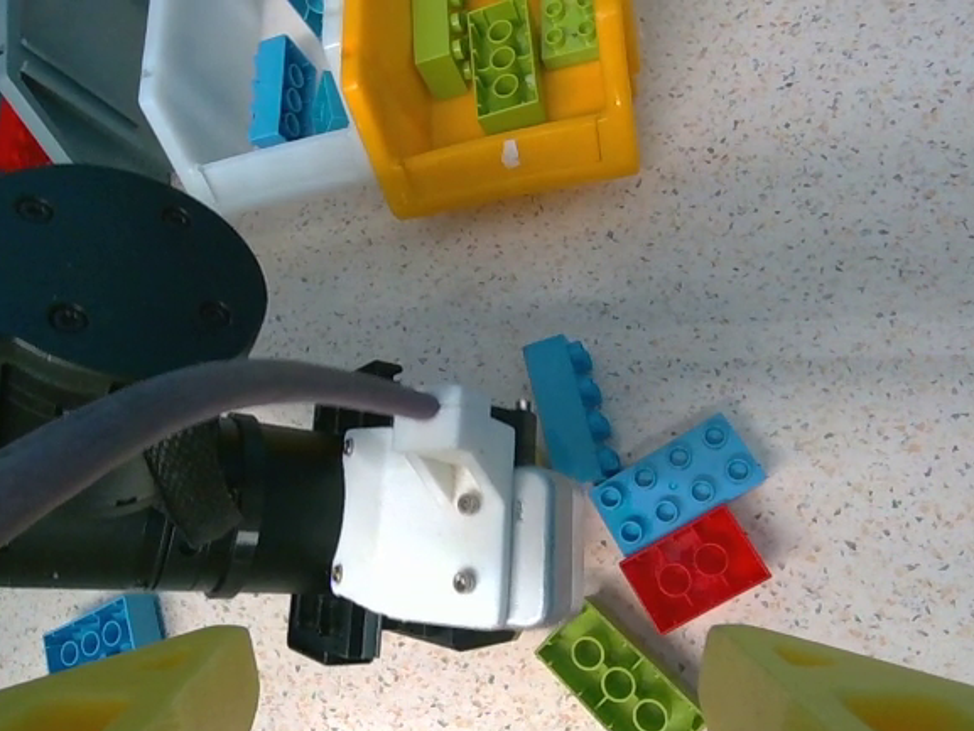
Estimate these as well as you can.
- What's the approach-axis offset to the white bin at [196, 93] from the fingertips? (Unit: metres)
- 0.334 metres or so.
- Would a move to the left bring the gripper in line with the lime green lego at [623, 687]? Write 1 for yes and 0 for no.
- 0
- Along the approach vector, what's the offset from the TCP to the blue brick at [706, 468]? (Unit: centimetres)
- Looks like 15.8 centimetres.
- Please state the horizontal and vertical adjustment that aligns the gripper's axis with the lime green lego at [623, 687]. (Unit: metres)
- It's 0.060 metres to the right and 0.139 metres down in the gripper's frame.
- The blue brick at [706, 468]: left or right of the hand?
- Hmm, right.
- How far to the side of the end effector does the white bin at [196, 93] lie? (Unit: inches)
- 6.0 inches to the left or so.
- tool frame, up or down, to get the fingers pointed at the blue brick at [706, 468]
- To aim directly at the blue brick at [706, 468], the end effector must shift, in its own frame, down.
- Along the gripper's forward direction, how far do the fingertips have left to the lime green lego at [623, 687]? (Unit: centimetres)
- Roughly 11.6 centimetres ahead of the tips.
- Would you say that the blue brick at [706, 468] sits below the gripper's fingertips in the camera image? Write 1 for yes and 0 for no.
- 0.
